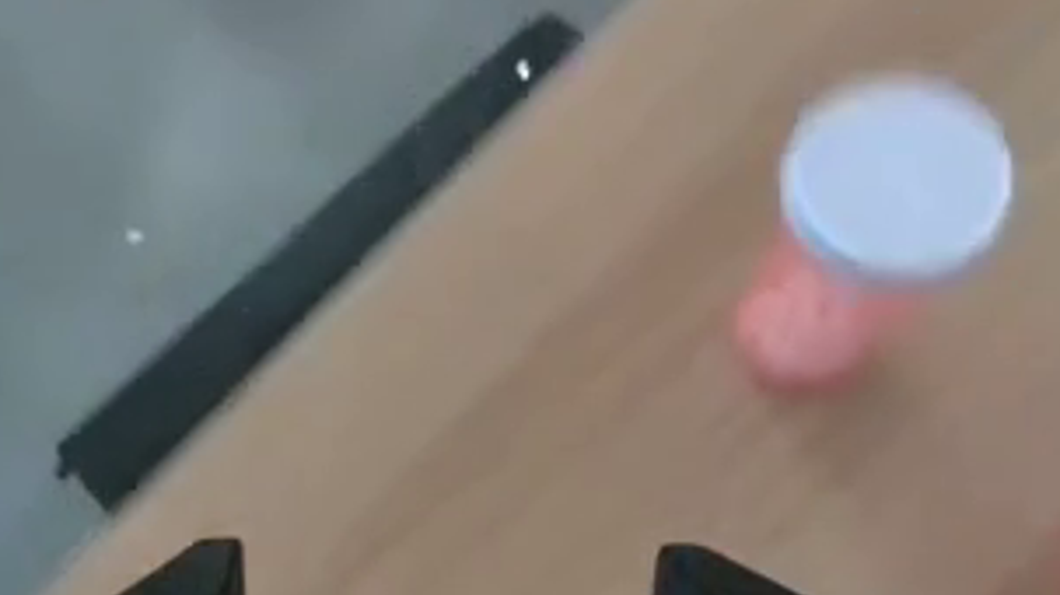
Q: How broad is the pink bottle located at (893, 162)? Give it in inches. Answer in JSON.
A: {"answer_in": 1}
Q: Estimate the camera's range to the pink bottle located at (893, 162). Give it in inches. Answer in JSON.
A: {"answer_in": 5}
